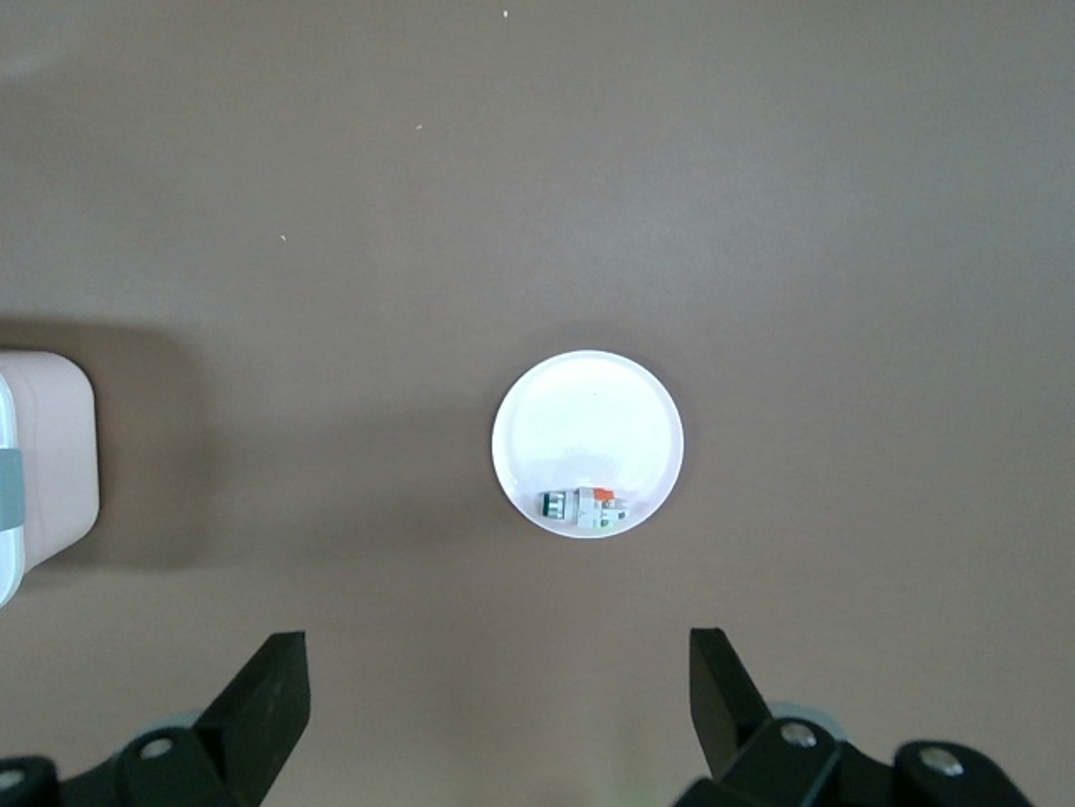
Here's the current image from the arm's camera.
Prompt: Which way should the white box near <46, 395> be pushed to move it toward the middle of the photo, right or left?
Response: Right.

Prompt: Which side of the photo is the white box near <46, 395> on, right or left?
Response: Left.

